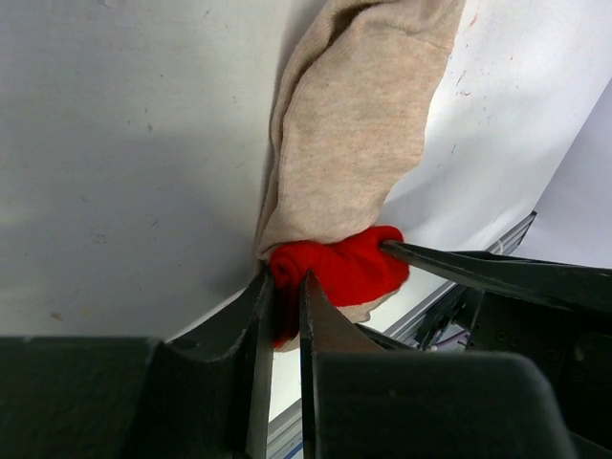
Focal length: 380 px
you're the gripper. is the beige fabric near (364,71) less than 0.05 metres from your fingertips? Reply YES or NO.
NO
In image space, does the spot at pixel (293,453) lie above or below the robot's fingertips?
below
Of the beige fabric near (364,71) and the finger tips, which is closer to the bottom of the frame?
the finger tips
